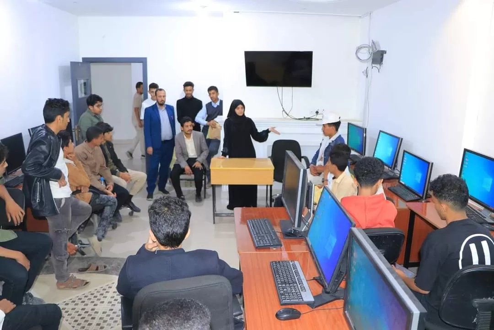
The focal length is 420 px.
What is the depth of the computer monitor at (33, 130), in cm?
511.3
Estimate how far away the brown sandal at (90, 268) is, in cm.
389.5
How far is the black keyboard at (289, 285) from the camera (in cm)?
217.6
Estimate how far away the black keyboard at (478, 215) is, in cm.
316.0
